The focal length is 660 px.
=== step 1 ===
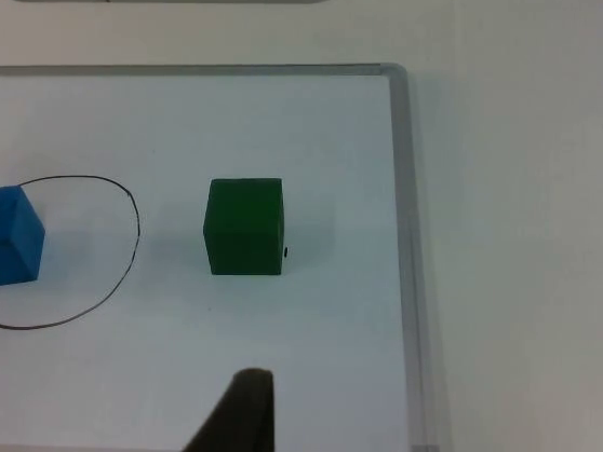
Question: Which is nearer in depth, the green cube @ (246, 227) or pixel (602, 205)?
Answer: green cube @ (246, 227)

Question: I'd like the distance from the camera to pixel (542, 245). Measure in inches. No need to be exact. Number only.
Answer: 18

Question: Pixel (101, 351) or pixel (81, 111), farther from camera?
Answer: pixel (81, 111)

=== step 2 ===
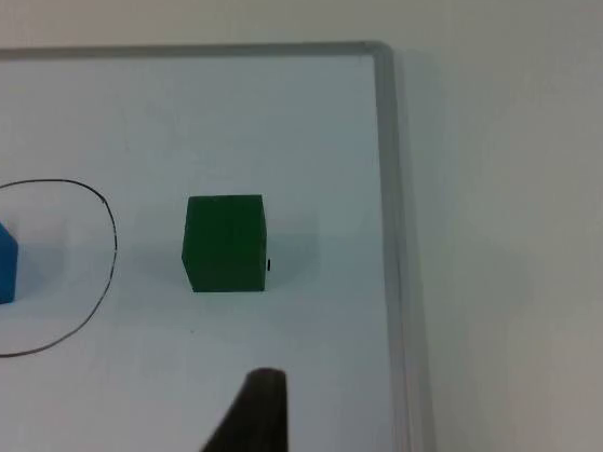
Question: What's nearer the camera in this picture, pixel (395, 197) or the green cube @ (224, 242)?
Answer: green cube @ (224, 242)

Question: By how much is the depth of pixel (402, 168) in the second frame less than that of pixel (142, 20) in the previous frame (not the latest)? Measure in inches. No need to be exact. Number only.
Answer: 7

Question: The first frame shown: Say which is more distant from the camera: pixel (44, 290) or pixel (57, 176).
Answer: pixel (57, 176)

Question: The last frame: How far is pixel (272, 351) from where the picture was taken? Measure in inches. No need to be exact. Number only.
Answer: 17

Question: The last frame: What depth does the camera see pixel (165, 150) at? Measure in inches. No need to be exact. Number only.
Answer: 21

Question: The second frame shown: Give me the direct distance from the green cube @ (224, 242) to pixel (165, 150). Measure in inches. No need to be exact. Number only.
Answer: 6

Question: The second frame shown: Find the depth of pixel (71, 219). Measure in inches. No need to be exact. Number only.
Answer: 19

